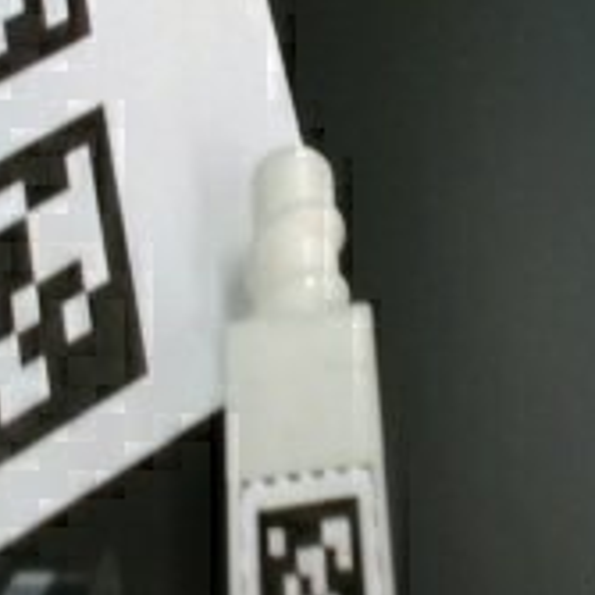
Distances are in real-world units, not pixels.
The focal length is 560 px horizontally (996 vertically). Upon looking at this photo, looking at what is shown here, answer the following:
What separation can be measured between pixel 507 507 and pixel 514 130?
0.061 m

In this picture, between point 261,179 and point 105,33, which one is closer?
point 261,179

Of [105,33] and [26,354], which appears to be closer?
[26,354]

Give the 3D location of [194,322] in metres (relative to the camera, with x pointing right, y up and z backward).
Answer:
(-0.027, -0.004, -0.148)

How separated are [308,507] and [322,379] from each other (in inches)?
0.57

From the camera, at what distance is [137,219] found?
0.508ft

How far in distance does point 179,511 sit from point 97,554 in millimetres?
20

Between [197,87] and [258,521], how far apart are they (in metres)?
0.084

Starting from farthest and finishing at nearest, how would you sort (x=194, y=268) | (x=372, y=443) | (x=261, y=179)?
1. (x=194, y=268)
2. (x=261, y=179)
3. (x=372, y=443)

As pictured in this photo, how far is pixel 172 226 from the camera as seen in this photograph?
154mm

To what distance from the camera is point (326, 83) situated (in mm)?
163

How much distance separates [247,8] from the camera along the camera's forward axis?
0.169 meters

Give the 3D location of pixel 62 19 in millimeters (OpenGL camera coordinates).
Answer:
(-68, 46, -170)

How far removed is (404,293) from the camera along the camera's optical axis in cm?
14.7

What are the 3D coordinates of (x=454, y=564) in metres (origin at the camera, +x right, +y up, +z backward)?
(0.037, -0.036, -0.131)

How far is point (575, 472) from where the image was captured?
135mm

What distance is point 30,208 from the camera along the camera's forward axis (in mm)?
157

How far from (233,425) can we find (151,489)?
1.50 inches

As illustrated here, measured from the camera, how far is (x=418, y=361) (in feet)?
0.469

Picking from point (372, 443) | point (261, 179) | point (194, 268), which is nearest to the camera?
point (372, 443)

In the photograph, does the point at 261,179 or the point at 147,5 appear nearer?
the point at 261,179

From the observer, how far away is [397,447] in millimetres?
138

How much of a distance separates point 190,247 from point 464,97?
81 mm
